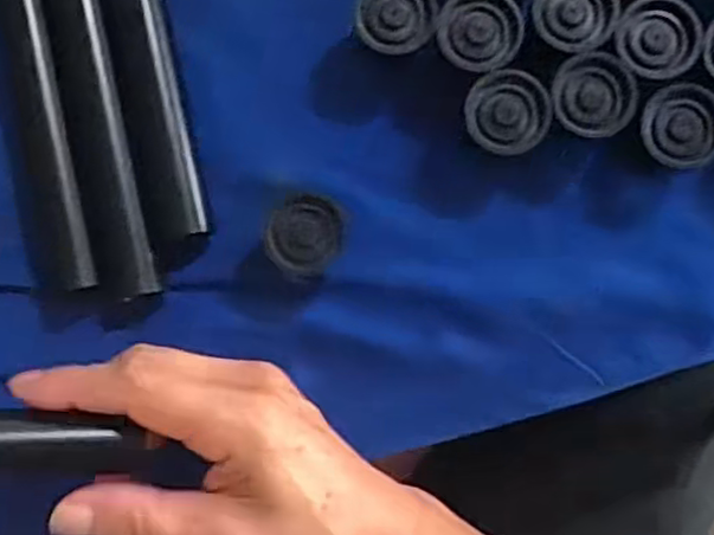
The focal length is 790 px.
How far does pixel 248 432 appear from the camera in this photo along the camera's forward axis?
0.272 metres

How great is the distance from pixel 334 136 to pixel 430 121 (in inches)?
1.71

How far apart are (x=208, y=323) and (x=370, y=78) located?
0.132 meters

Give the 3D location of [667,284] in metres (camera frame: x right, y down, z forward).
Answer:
(0.139, 0.008, 0.357)

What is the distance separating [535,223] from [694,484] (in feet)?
0.641

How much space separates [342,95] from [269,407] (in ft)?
0.500

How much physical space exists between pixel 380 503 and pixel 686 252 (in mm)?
176

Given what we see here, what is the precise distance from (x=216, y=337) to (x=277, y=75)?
12.3 cm

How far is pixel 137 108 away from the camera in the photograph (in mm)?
342

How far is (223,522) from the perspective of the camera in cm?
27.8

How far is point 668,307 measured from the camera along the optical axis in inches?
14.05

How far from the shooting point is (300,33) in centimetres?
36.5

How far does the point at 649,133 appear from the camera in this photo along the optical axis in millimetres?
328

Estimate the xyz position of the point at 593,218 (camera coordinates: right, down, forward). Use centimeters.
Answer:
(10.6, -2.2, 35.7)

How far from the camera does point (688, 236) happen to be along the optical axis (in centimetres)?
35.4

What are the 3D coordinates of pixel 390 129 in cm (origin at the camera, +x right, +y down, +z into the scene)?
(1.5, -6.2, 35.6)

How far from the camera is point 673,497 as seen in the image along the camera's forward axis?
44.3cm

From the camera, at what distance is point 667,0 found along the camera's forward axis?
1.076 ft
